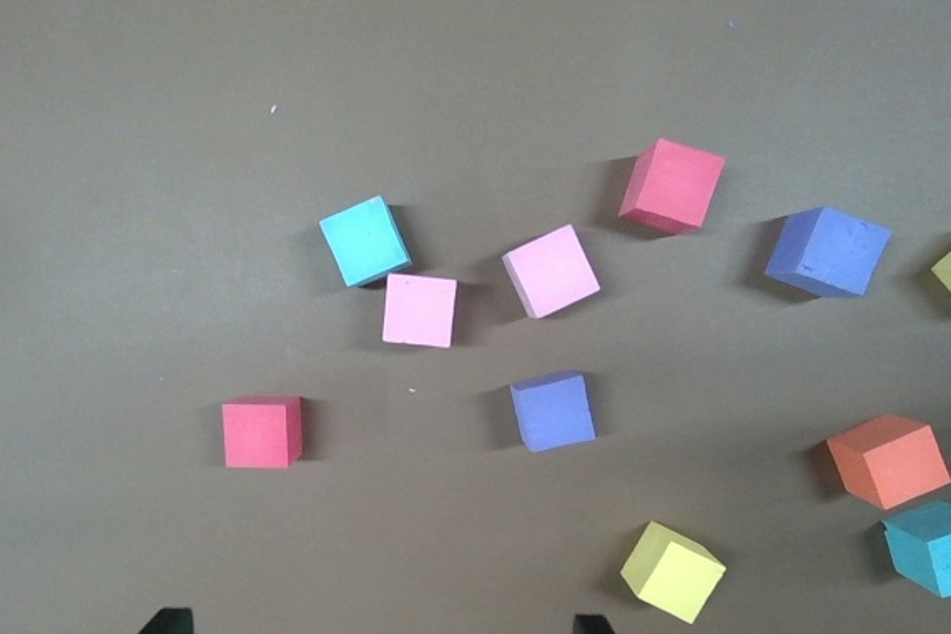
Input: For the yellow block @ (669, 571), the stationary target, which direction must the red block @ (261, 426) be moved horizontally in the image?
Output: right
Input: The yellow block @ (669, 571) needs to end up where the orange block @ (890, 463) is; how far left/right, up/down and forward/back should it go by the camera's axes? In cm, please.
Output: right by 19.0 centimetres; up by 10.2 centimetres; back by 2.4 centimetres
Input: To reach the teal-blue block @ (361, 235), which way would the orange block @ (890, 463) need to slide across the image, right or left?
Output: left
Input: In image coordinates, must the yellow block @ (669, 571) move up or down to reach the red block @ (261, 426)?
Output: up
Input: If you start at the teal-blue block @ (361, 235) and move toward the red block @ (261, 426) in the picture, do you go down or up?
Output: down
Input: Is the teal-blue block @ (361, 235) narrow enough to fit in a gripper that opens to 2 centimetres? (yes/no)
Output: no
